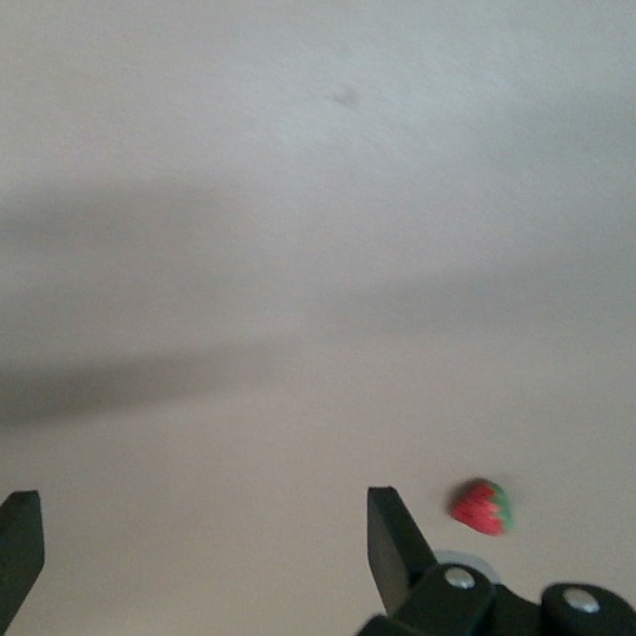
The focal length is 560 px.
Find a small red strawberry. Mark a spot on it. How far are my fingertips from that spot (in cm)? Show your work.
Where the fingertips would meet: pixel (205, 496), depth ≈ 16.4 cm
Small red strawberry: pixel (482, 508), depth ≈ 35.7 cm
Ahead = object depth - fingertip depth = 35.7 - 16.4 = 19.3 cm
Right of the fingertips ≈ 16.7 cm
Down from the fingertips ≈ 7.9 cm
Distance = sqrt(ahead^2 + right^2 + down^2) = sqrt(19.3^2 + 16.7^2 + 7.9^2) = 26.7 cm
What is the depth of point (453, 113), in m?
0.31
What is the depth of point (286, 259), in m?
0.32
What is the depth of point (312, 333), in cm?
33.7
